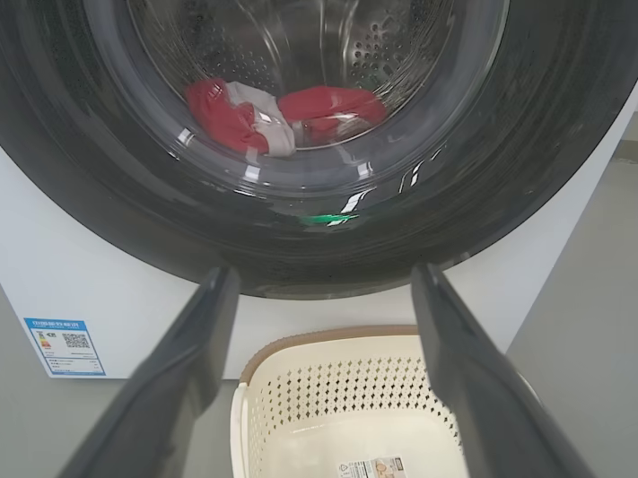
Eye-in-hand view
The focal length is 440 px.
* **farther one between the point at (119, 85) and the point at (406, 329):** The point at (406, 329).
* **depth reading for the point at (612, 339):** 760 mm.
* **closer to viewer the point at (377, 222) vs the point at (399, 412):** The point at (377, 222).
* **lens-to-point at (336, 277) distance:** 411 mm.
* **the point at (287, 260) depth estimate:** 404 mm.
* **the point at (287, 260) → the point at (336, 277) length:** 48 mm.
